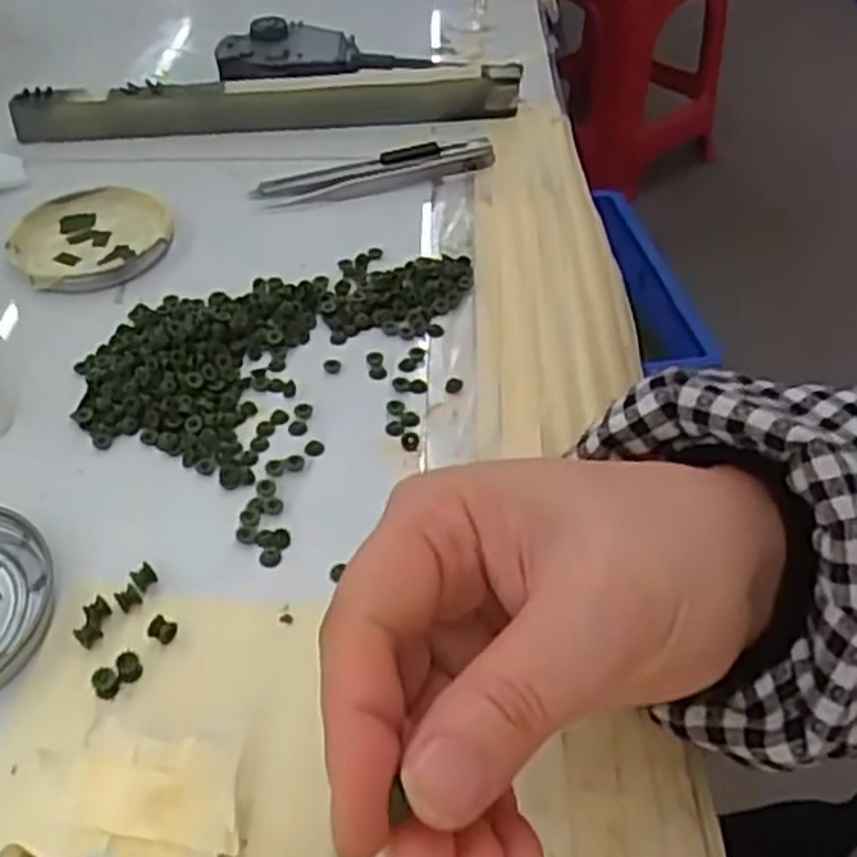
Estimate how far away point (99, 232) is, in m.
0.433
